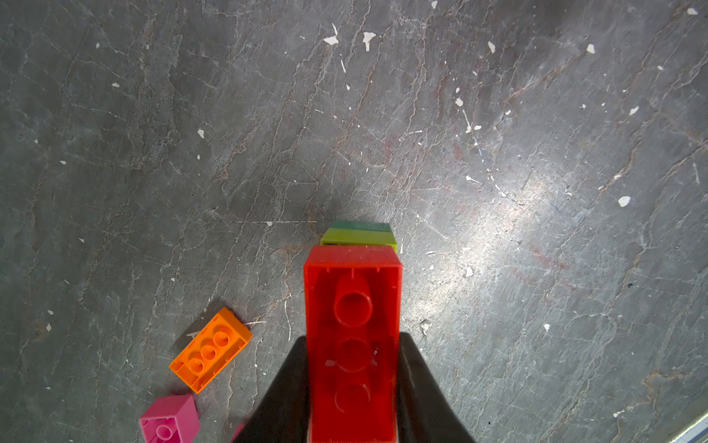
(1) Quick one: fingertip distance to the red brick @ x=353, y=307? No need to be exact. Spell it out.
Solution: Twenty-nine millimetres
